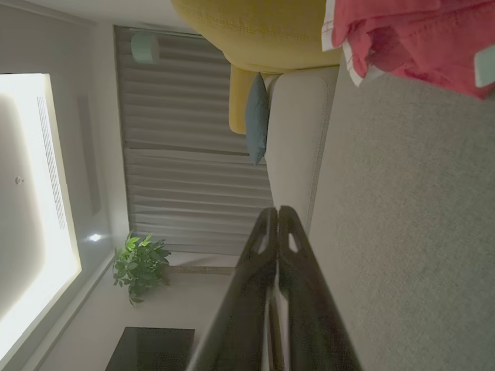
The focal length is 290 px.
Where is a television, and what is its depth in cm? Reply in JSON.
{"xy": [153, 349], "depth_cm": 278.0}
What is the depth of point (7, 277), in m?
2.466
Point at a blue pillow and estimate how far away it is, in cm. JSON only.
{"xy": [257, 104], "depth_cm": 176.7}
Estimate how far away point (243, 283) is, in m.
0.070
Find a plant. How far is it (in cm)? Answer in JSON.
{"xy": [140, 264], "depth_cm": 350.1}
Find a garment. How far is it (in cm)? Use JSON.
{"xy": [419, 10], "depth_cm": 10.4}
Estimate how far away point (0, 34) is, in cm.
214.0
